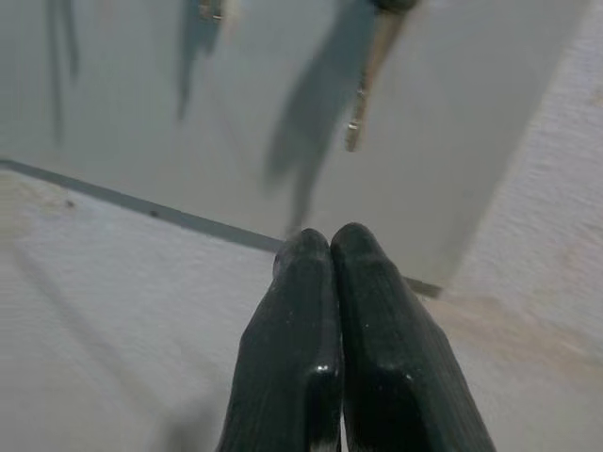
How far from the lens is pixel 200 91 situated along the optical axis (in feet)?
0.561

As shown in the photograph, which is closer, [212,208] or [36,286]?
[212,208]

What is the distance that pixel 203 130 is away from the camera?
180 mm

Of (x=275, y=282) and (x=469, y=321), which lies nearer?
(x=275, y=282)

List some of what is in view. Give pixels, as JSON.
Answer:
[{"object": "dangling key", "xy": [366, 85]}]

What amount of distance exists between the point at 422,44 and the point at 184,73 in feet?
0.331

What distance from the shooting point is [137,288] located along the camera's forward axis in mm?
247

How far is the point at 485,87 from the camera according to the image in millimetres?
143

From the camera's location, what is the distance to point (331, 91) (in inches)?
6.16

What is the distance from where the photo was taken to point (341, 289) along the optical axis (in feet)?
0.244

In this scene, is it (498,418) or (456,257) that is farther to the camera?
(498,418)

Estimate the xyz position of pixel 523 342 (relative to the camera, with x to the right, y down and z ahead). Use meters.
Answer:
(0.115, 0.061, 0.197)

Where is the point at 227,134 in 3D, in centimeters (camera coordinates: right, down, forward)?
(-3.4, -4.2, 17.7)

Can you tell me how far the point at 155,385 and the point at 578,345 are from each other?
276 mm

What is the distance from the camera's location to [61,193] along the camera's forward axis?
8.85 inches

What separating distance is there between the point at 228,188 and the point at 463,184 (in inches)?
4.31

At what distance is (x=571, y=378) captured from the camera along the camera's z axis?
0.200 meters

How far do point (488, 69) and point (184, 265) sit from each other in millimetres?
183
